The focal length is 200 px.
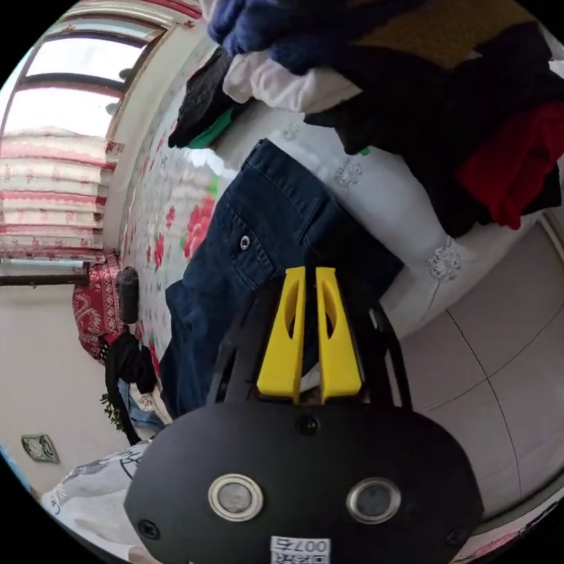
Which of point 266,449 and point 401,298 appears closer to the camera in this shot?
point 266,449

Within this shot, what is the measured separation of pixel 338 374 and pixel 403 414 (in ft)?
0.085

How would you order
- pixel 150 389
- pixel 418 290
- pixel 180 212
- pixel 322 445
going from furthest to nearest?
pixel 150 389 → pixel 180 212 → pixel 418 290 → pixel 322 445

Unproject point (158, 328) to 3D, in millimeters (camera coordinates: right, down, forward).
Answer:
(-540, 200, 750)

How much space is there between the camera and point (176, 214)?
1.931 ft

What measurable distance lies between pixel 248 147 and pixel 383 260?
33.4 cm

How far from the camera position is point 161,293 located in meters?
0.688

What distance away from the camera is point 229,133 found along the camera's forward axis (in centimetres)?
38.2

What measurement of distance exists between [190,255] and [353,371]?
50.8 centimetres

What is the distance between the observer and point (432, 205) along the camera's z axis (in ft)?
0.460

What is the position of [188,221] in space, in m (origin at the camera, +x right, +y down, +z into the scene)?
(-0.267, -0.167, 0.508)

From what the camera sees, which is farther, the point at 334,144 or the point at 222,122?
the point at 222,122

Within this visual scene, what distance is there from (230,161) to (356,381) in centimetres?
45.5

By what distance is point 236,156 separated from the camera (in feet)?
1.175

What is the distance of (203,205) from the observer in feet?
1.465

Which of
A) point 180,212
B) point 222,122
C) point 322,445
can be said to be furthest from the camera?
point 180,212

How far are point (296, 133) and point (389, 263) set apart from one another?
24.4 cm

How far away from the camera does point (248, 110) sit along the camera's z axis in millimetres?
337

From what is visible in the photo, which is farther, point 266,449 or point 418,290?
point 418,290

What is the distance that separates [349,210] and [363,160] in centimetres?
6.5

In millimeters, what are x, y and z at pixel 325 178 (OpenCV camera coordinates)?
(54, -132, 225)

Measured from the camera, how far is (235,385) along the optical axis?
0.208 ft

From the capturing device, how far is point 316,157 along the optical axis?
23.2 cm
